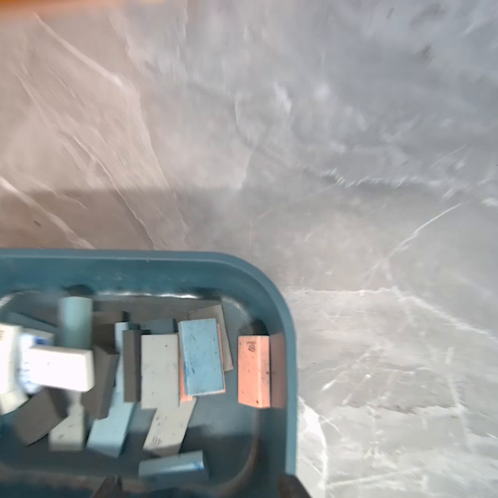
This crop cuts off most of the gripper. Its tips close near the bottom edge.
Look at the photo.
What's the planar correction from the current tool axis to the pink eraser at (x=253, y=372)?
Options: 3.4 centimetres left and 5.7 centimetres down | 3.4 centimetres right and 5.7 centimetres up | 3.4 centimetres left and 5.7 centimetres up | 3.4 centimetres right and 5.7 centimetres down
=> 3.4 centimetres right and 5.7 centimetres down
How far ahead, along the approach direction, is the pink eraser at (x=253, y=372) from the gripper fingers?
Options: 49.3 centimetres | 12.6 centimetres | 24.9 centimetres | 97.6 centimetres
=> 12.6 centimetres
